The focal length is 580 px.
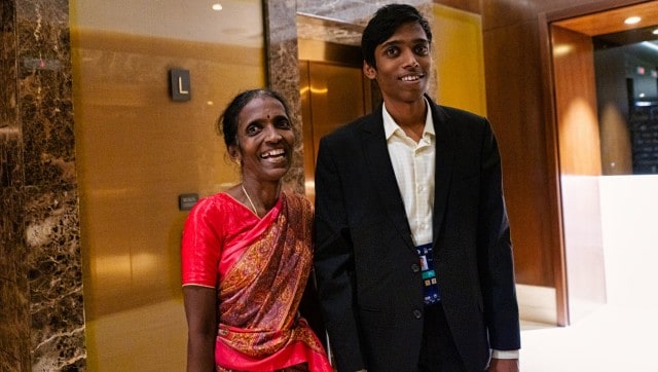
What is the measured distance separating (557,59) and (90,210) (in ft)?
14.2

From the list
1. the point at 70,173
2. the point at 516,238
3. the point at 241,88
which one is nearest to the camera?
the point at 70,173

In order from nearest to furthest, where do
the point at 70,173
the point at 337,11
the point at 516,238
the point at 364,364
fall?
the point at 364,364
the point at 70,173
the point at 337,11
the point at 516,238

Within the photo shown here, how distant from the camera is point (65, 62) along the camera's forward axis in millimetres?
2914

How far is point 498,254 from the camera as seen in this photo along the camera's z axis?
5.61 feet

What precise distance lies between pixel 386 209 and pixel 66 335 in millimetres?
2025

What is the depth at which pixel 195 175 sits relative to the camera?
135 inches

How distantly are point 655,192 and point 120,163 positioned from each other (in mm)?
4809

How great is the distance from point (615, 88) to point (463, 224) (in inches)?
191

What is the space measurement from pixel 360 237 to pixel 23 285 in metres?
1.95

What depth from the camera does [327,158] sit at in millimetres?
1762

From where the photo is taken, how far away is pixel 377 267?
1672 millimetres

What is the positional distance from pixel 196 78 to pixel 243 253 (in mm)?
2096

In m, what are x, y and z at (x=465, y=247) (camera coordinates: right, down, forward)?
(0.40, 0.18, 1.67)

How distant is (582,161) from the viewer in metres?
5.62

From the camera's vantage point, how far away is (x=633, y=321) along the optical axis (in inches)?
210

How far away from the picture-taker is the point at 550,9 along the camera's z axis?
17.2 feet

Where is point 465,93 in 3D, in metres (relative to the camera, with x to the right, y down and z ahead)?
(1.31, -0.89, 5.54)

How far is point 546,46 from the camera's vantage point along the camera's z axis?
17.3 ft

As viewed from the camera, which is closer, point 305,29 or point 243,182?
point 243,182

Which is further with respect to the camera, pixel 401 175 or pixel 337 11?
pixel 337 11

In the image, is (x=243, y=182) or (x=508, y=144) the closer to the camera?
(x=243, y=182)

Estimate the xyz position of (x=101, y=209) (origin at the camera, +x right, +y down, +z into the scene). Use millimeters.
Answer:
(-1197, 122, 3033)
